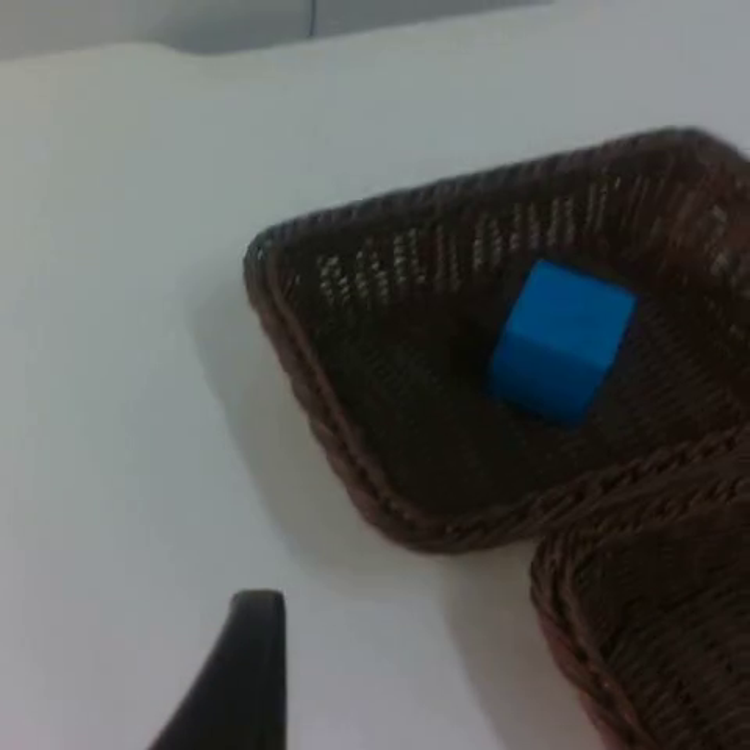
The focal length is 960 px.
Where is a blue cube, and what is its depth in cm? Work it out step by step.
Location: (567, 321)
Edge pixels: (532, 410), (585, 277)
Span in the image = sqrt((585 - 532)**2 + (410 - 277)**2) = 143 px
Real span ~ 6.8 cm
Depth = focal length * real span / span in the image = 960 * 6.8 / 143 = 45.7 cm
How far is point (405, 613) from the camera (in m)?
0.430
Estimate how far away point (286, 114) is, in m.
0.631
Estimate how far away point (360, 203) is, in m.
0.484
